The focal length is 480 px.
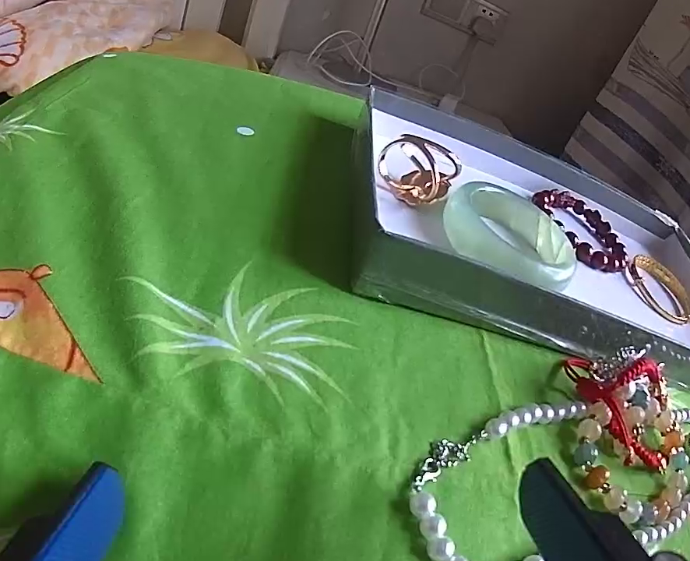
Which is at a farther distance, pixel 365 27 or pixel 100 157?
pixel 365 27

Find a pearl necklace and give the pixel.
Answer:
[441, 535]

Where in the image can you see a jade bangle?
[507, 235]

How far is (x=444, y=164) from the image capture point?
30.8 cm

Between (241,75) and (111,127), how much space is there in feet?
0.429

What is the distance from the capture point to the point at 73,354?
0.128 m

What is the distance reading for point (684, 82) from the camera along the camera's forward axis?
0.624 metres

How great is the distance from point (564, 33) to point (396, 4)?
0.376 m

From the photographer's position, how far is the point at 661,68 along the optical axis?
2.098 feet

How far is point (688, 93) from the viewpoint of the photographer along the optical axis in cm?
63.1

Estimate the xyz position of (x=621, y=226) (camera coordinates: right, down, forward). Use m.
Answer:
(0.226, -0.050, 0.347)

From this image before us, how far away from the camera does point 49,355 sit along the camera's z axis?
0.125m

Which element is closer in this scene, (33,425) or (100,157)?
(33,425)

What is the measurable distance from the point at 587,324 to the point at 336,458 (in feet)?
0.424

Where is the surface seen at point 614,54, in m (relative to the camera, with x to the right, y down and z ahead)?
(0.623, -0.539, 0.896)

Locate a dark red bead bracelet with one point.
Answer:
(581, 225)

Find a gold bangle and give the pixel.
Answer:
(659,286)

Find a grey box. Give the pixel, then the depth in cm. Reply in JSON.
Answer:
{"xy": [488, 303], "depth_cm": 18.9}

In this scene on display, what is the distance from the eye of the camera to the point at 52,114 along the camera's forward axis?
0.737 feet

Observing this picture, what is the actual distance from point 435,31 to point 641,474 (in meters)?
0.961

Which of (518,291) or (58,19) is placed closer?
(518,291)

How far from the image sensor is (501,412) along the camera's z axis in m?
0.163
